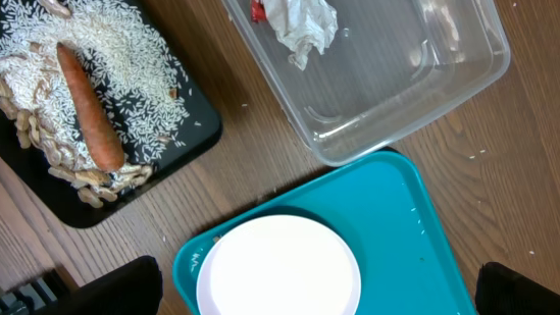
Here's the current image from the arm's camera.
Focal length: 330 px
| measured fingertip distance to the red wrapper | 28.7 centimeters |
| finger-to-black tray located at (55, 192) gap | 35.8 centimeters |
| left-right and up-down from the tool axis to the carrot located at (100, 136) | 20.9 centimeters left; 4.6 centimeters down |
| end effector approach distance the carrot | 21.8 centimeters |
